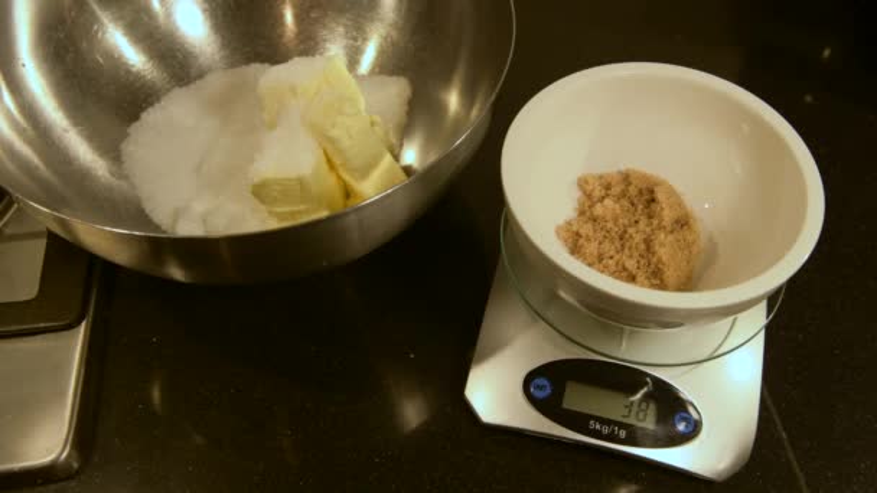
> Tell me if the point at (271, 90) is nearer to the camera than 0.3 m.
No
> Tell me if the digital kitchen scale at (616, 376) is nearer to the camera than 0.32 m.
No
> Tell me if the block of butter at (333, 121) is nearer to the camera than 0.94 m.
Yes
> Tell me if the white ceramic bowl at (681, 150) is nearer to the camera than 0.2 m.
No
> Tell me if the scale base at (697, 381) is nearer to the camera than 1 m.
Yes
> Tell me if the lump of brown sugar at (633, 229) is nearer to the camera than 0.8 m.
Yes
